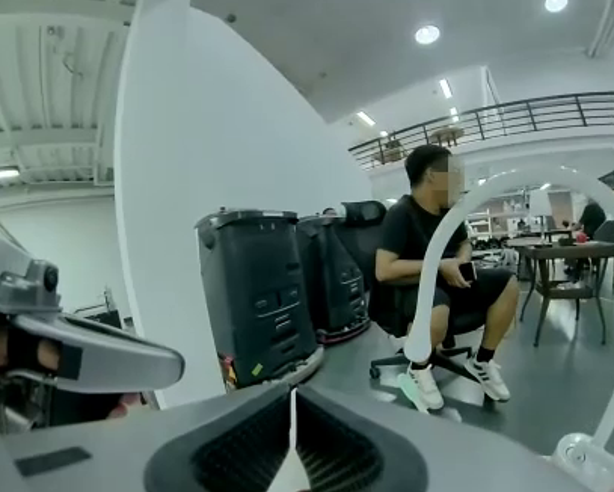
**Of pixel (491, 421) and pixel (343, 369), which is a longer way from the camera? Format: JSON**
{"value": "pixel (343, 369)"}

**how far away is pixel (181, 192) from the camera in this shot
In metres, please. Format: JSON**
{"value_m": 0.75}

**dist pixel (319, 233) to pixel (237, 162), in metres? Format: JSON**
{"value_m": 0.85}

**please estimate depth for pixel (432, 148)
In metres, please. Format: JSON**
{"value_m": 0.96}

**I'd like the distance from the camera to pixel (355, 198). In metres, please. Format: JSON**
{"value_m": 3.49}

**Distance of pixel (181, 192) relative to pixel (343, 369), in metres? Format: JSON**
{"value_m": 1.32}

